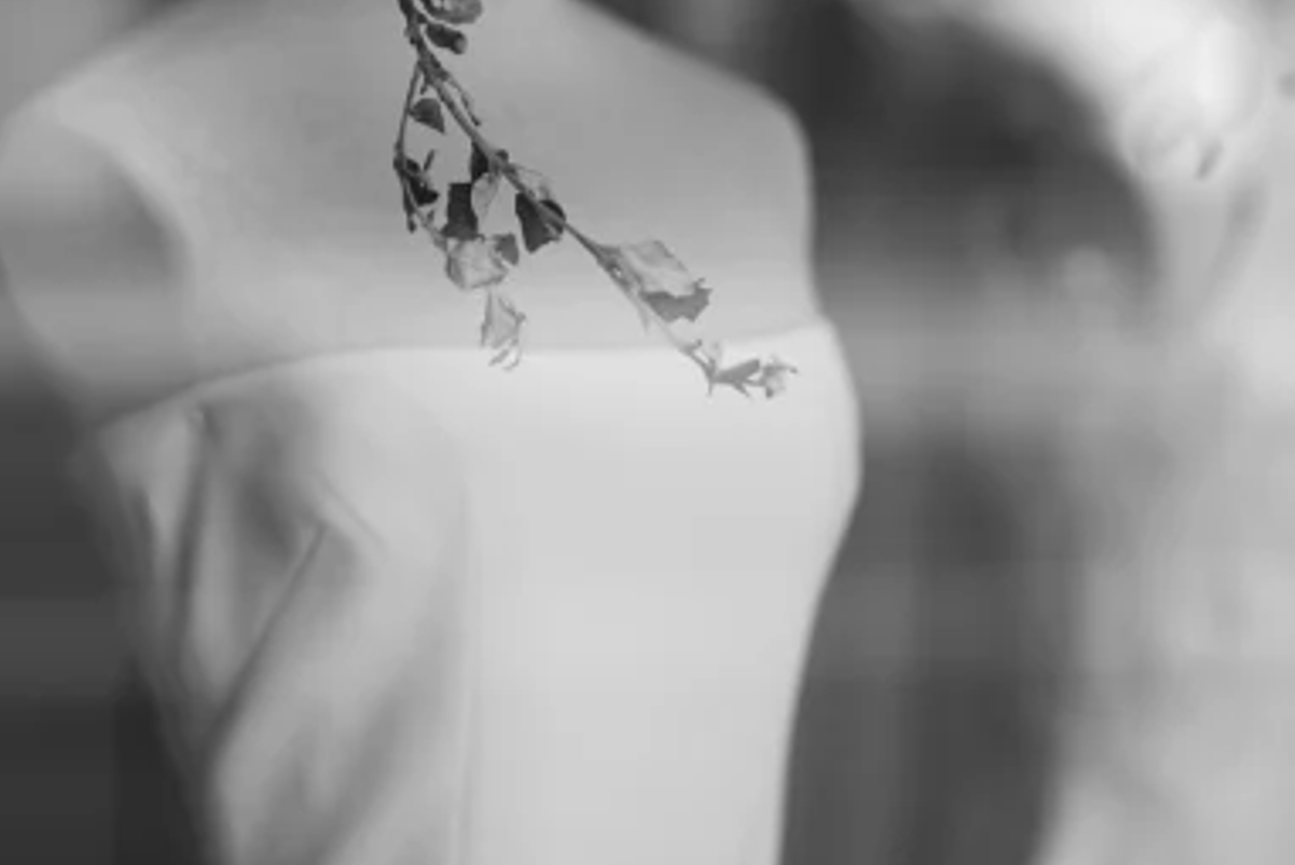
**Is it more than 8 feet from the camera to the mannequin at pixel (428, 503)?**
no

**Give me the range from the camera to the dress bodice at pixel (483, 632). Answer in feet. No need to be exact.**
5

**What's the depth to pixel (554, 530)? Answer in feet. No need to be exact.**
5

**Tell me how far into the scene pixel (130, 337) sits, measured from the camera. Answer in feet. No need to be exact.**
6

